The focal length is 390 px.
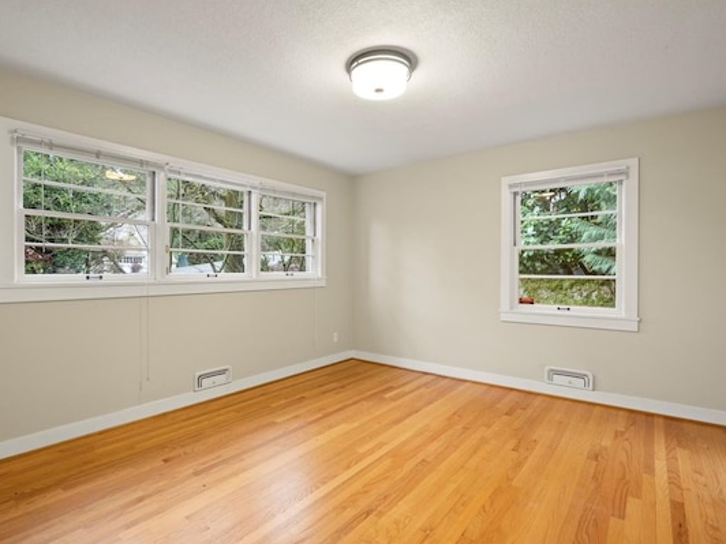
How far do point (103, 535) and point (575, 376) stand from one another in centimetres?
383

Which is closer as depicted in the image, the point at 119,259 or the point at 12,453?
the point at 12,453

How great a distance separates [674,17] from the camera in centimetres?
213

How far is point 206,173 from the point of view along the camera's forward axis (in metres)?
3.63

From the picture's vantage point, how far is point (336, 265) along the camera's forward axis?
206 inches

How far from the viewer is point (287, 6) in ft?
6.41

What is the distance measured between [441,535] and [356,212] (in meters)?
4.19

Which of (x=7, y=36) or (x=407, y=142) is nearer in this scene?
(x=7, y=36)

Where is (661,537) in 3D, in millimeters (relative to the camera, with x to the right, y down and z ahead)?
(1365, 1224, 1884)

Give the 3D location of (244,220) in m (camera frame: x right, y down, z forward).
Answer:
(-1.26, -0.55, 4.09)

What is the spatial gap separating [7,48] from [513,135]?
396 cm

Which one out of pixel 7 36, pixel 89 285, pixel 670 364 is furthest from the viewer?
pixel 670 364

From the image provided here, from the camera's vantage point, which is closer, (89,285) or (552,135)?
(89,285)

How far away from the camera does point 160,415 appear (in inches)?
126

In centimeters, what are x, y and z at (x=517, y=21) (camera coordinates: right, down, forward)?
(81, -132, 212)

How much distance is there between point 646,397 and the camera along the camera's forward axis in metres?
3.55

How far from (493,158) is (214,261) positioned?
3113 mm

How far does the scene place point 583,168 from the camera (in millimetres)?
3810

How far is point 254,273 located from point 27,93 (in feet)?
7.52

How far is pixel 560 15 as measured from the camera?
6.86ft

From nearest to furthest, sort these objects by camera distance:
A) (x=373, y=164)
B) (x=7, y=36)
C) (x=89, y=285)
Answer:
(x=7, y=36) < (x=89, y=285) < (x=373, y=164)

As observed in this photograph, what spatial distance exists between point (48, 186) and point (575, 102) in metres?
3.98

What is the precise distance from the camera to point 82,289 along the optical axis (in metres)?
2.79
